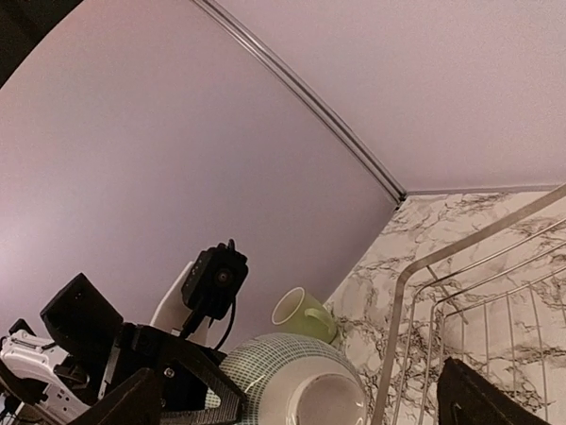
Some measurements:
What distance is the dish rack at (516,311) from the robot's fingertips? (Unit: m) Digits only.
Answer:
0.341
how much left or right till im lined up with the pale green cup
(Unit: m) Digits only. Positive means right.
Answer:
0.008
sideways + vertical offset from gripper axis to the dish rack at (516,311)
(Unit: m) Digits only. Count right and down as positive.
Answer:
[0.260, 0.139]
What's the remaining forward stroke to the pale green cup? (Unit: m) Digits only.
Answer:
0.345
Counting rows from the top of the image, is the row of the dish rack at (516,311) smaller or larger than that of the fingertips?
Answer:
smaller
